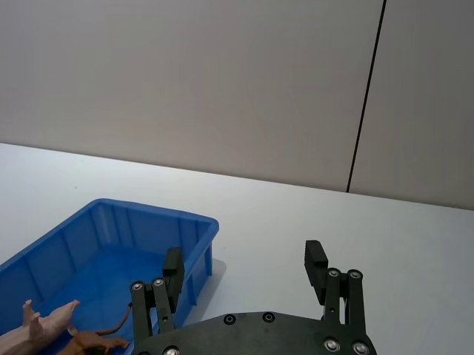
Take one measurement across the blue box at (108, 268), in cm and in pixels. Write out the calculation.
Physical size: about 15.6 cm
Edge pixels: (106, 199), (111, 326)
Size in the image = sqrt((111 - 106)^2 + (326 - 199)^2) = 127 px
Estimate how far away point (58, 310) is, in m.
0.28
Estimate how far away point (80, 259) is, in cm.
36.1
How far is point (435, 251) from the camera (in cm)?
40.1
